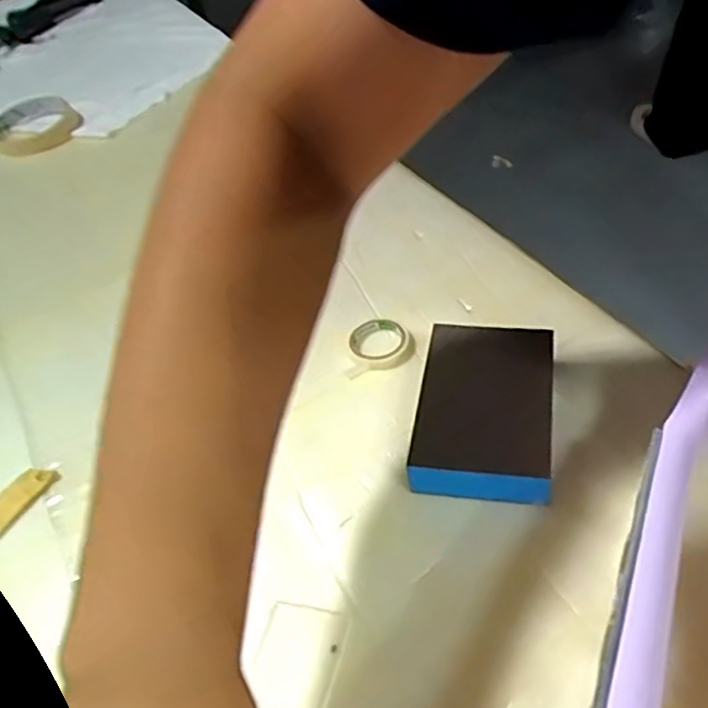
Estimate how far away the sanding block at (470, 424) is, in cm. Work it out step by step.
Edge pixels: (478, 326), (480, 500)
Real size ≈ 9.3 cm
Apparent size = √((480 - 478)² + (500 - 326)²) = 174 px
Focal length ≈ 650 px
Depth = focal length × real size / apparent size = 650 × 9.3 / 174 = 34.7 cm
